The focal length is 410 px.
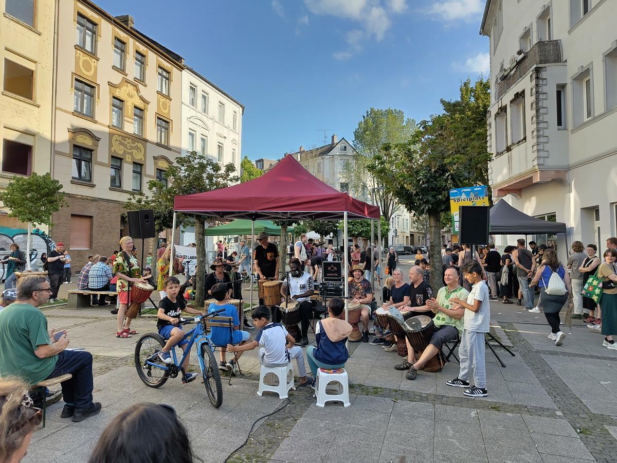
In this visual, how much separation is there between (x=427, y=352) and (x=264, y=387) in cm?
232

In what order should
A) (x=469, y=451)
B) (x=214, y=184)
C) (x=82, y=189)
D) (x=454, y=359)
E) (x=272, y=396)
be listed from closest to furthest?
1. (x=469, y=451)
2. (x=272, y=396)
3. (x=454, y=359)
4. (x=214, y=184)
5. (x=82, y=189)

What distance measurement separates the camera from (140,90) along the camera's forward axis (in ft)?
84.4

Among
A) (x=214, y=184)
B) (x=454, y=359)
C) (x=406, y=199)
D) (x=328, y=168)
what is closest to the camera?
(x=454, y=359)

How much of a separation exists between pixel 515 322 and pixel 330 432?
7.43 meters

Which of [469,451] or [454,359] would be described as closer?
[469,451]

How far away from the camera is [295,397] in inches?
195

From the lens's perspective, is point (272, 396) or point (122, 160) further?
point (122, 160)

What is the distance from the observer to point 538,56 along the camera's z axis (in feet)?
46.2

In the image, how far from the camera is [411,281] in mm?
6652

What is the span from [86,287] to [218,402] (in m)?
8.87

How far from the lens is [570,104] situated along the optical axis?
13484 millimetres

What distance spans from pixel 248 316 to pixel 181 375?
178 inches

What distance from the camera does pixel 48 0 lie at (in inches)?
773

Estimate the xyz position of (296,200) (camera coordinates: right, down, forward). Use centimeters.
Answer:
(-21, -55, 725)

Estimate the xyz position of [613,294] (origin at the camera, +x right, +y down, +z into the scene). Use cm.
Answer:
(520, 106, 697)

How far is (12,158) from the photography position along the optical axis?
18578 millimetres

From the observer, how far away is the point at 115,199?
23.7 m

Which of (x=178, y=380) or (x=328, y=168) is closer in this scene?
(x=178, y=380)

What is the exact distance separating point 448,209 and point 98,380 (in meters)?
9.17

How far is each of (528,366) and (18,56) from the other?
2285 centimetres

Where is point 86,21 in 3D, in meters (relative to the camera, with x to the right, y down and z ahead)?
(-12.03, -11.34, 22.12)

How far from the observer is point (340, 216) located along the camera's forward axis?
9969 millimetres
